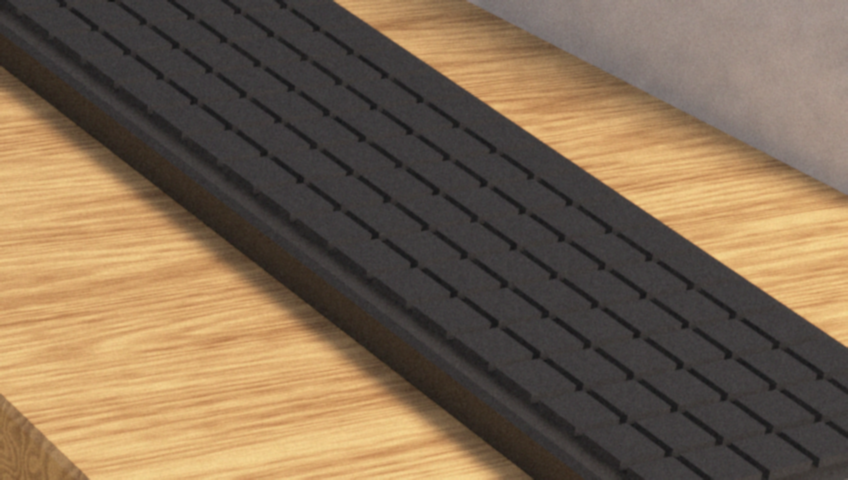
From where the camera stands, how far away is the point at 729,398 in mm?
1015

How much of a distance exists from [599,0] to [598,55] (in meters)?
0.02

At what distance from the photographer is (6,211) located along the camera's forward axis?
1072 mm

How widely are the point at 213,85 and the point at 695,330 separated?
187 mm

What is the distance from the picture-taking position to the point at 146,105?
1.12 metres

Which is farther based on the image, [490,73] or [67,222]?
[490,73]

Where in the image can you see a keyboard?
(446, 239)

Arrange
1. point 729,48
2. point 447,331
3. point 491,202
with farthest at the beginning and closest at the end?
point 729,48
point 491,202
point 447,331

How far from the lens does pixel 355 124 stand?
1.13m

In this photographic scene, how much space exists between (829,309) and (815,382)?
0.09 metres

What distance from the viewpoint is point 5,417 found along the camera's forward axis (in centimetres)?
96.7

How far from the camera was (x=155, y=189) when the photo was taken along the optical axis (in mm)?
1105

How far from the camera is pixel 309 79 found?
1.16 m

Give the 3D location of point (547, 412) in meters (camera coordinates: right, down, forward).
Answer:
(0.034, 0.047, 0.987)

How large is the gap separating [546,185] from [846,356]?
122 millimetres

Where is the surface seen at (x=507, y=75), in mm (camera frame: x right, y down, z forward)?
(29, -56, 1238)

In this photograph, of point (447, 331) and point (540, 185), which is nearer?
point (447, 331)

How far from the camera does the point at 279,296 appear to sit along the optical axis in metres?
1.05
